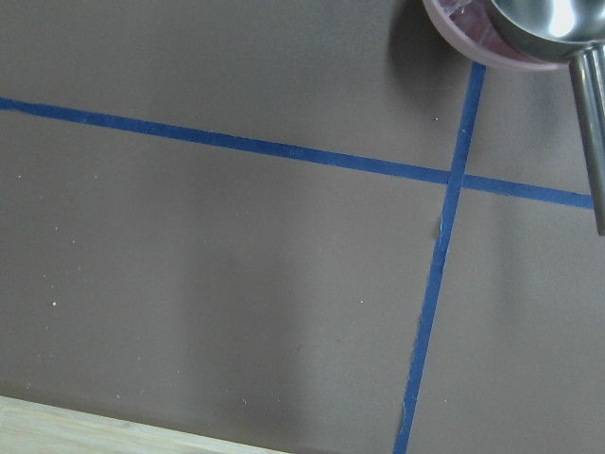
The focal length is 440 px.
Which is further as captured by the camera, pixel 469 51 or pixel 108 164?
pixel 108 164

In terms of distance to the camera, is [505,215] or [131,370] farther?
[131,370]

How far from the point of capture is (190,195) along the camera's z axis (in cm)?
33.9

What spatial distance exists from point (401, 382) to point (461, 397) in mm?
48

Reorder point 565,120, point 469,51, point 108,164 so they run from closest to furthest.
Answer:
point 469,51 → point 565,120 → point 108,164

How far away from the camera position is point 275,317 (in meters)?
0.342

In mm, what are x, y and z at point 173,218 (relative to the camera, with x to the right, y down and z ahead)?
(-102, -5, 342)

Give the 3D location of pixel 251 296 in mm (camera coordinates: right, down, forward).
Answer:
(-41, 56, 342)

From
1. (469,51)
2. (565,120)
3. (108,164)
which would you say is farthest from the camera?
(108,164)

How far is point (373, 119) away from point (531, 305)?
0.600 feet

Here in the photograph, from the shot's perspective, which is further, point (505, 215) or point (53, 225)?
point (53, 225)

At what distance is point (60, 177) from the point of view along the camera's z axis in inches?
13.60

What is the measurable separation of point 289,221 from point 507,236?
6.39 inches

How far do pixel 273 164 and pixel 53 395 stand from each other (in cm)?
26.4

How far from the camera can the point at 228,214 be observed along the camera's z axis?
0.338 meters

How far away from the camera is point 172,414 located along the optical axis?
1.162ft

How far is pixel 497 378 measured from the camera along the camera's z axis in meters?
0.334

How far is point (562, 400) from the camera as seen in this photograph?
332mm

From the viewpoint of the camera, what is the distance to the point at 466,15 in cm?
27.2

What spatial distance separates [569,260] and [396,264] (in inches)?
4.98

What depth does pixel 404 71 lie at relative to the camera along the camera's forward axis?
0.320 metres

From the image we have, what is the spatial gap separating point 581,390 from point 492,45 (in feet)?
0.862

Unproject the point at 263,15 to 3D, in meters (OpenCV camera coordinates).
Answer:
(-0.030, -0.156, 0.324)
